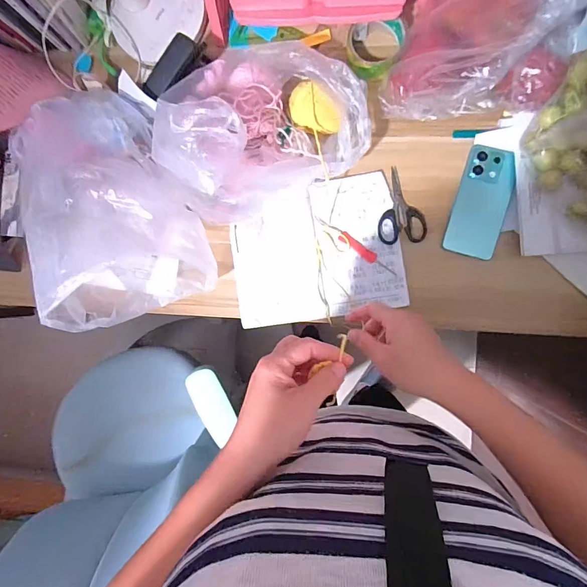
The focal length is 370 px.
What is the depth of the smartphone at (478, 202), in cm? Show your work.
Edges: (497, 148), (464, 255)
Actual size across the view ≈ 16.7 cm
Size in pixels = √((497 - 464)² + (255 - 148)²) = 112 px
Distance = focal length × actual size / size in pixels = 370 × 16.7 / 112 = 55.2 cm
